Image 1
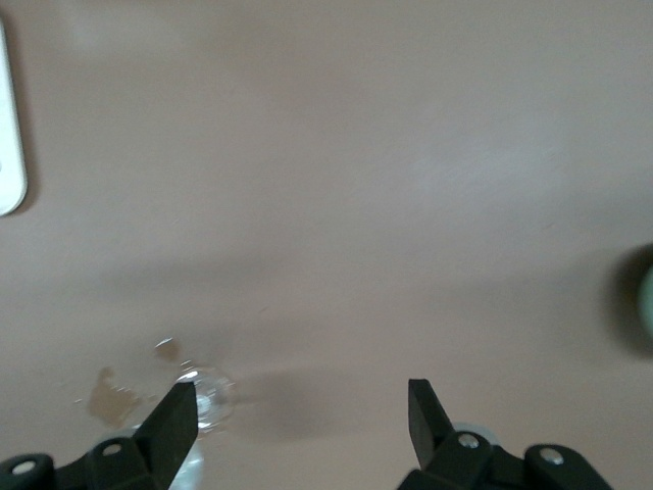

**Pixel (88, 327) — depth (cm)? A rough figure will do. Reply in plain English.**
43 centimeters.

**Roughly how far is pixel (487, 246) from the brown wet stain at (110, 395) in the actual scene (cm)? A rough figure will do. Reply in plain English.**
45 centimeters or so.

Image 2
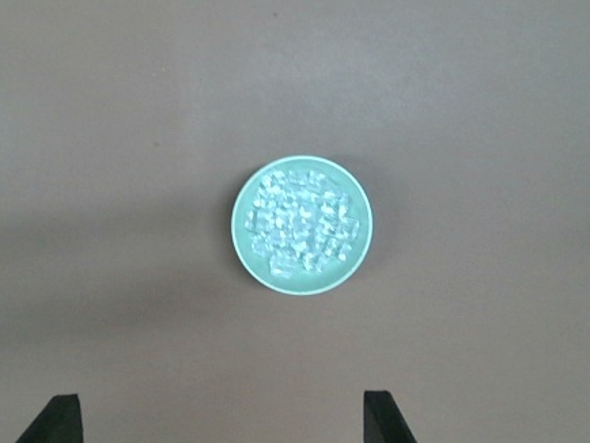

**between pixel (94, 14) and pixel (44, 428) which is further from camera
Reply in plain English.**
I'd go with pixel (94, 14).

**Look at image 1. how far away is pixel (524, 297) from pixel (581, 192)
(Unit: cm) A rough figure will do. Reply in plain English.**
13 centimeters or so.

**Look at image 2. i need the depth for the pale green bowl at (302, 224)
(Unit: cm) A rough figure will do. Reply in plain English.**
Looks like 54 centimeters.

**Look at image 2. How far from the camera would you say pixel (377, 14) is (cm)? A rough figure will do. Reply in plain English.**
It's roughly 53 centimeters from the lens.

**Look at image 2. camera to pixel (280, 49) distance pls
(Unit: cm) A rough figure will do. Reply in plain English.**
About 53 centimeters.

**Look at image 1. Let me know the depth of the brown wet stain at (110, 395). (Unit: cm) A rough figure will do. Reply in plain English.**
Close to 43 centimeters.

